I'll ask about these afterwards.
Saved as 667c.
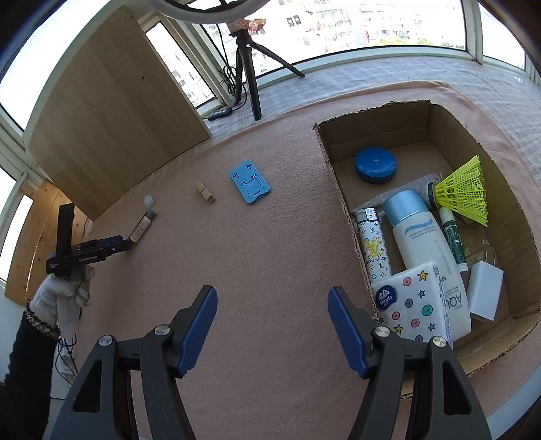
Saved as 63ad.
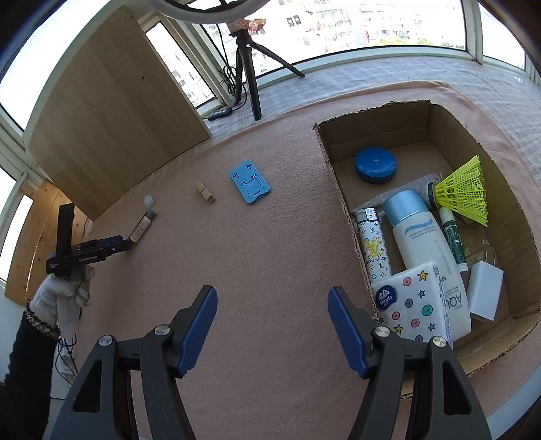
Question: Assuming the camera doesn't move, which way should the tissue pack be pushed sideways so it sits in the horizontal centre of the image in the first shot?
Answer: left

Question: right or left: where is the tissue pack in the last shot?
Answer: right

